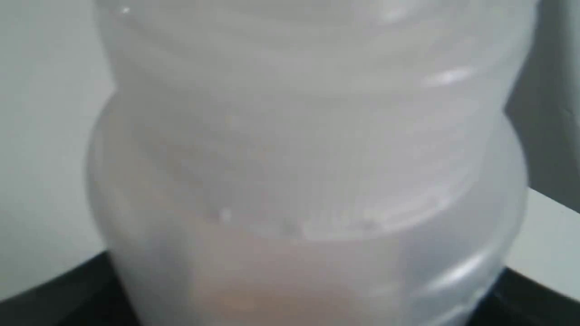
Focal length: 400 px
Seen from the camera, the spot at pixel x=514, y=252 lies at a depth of 333 mm.
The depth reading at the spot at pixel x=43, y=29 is 440 mm.
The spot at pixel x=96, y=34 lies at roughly 449 mm from the camera.
